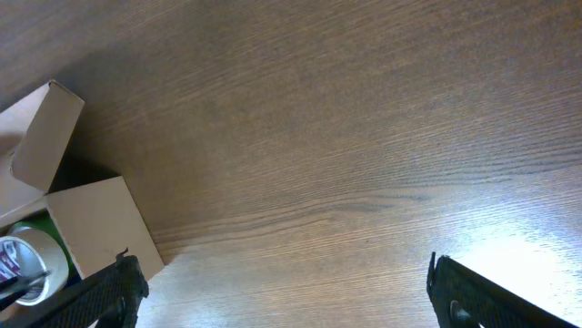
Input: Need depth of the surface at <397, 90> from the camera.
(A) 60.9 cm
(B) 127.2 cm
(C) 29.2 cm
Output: (C) 29.2 cm
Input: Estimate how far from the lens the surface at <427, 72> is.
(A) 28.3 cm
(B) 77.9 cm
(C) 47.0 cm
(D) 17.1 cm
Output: (A) 28.3 cm
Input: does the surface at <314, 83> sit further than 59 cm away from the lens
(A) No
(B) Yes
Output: (A) No
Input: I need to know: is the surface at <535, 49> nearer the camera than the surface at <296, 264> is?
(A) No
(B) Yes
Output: (B) Yes
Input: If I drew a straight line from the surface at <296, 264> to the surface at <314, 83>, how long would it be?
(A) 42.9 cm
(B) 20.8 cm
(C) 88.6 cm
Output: (B) 20.8 cm
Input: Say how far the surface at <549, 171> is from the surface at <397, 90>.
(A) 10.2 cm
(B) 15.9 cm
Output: (B) 15.9 cm
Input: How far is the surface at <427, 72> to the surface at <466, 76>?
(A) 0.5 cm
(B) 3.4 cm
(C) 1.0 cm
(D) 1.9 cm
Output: (B) 3.4 cm
